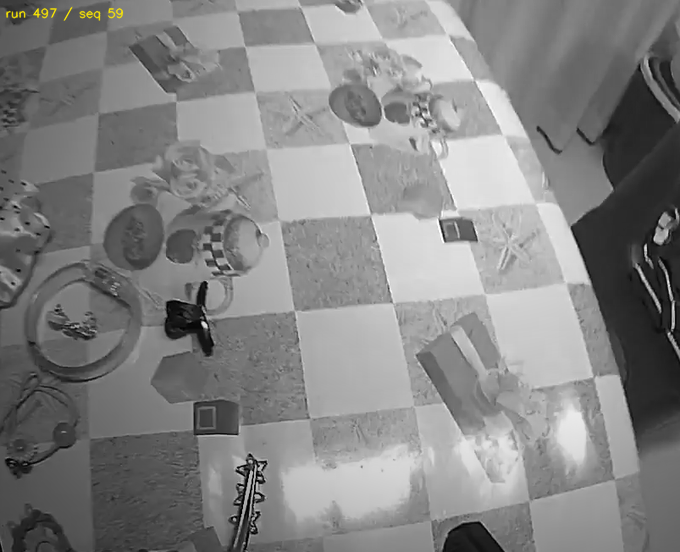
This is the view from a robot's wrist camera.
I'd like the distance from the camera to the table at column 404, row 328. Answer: The camera is 12.6in from the table at column 404, row 328.
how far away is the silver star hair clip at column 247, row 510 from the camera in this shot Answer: 10.0in or so.
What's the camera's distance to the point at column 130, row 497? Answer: Roughly 9.8in from the viewpoint.
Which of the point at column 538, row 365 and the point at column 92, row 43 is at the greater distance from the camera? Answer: the point at column 92, row 43
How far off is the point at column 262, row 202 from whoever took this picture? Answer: 13.8in, roughly.
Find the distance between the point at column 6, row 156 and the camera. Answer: I'd say 14.0in.
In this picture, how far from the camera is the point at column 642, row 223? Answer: Estimated at 28.5in.
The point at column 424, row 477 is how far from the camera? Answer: It's 10.9in away.
